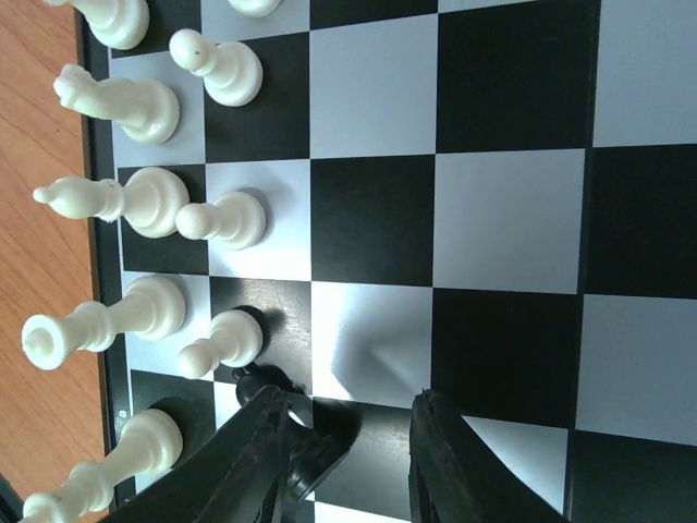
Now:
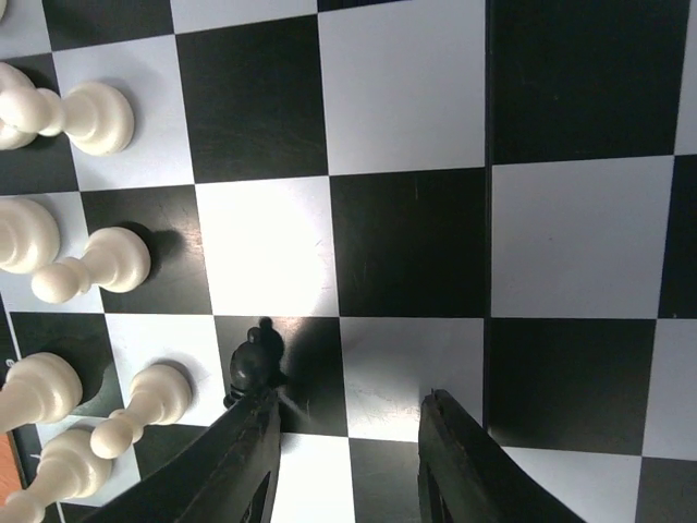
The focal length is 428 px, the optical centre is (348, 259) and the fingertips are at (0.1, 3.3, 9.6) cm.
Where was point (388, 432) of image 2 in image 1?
out of view
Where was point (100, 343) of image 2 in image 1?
[205, 407]
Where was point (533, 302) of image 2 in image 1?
[618, 421]
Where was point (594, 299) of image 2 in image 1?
[681, 426]
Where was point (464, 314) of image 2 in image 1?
[548, 423]
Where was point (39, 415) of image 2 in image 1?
[148, 467]
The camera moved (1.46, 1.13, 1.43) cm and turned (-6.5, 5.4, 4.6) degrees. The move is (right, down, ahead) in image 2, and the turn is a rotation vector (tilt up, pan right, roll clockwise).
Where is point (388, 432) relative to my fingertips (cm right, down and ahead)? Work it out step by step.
Match in image 1: out of view, so can't triangulate
Depth by eye ~ 10.2 cm
Right of the camera = (x - centre x) * depth / focal length = (388 - 348) * 10.2 / 428 = 1.0 cm
Down from the camera = (y - centre y) * depth / focal length = (432 - 259) * 10.2 / 428 = 4.1 cm
From the fingertips = (right, down, depth) - fingertips = (1.0, 4.1, 10.2) - (0.1, 3.3, 9.6) = (0.9, 0.8, 0.6) cm
Between the fingers? maybe
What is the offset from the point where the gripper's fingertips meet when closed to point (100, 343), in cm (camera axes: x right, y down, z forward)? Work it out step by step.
Match in image 1: (205, 407)
Lens distortion: small
Without the rotation = (205, 407) rotated by (6.5, -5.4, -4.6) degrees = (175, 371)
Shift in x = 175 - 100 = 75 px
Pixels from centre = 175 - 348 = -173 px
Depth = (focal length * move right - pixels from centre * move ahead) / shift = (428 * 1.46 - (-173) * 1.43) / 75 = (624.88 - (-247.39)) / 75 = 872.27 / 75 = 11.6 cm
Right of the camera = (x - centre x) * depth / focal length = (100 - 348) * 11.6 / 428 = -6.7 cm
Down from the camera = (y - centre y) * depth / focal length = (343 - 259) * 11.6 / 428 = 2.3 cm
From the fingertips = (right, down, depth) - fingertips = (-6.7, 2.3, 11.6) - (0.1, 3.3, 9.6) = (-6.8, -1.0, 2.0) cm
Between the fingers? no
